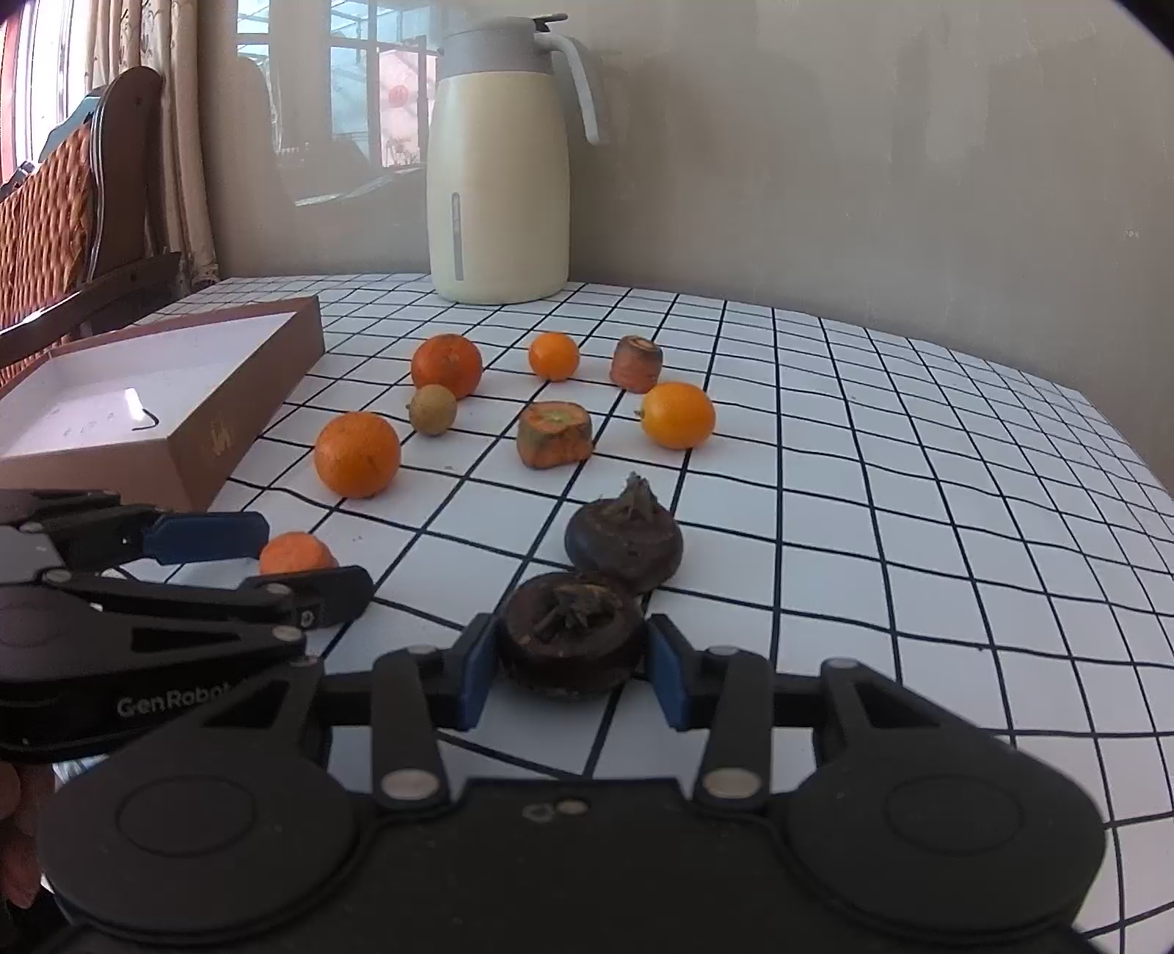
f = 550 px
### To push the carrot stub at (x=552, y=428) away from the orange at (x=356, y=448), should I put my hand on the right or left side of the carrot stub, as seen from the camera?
left

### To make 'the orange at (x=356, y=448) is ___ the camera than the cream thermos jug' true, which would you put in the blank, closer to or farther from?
closer to

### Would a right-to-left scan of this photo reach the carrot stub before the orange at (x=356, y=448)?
yes

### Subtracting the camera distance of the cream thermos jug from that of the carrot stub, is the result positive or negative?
negative

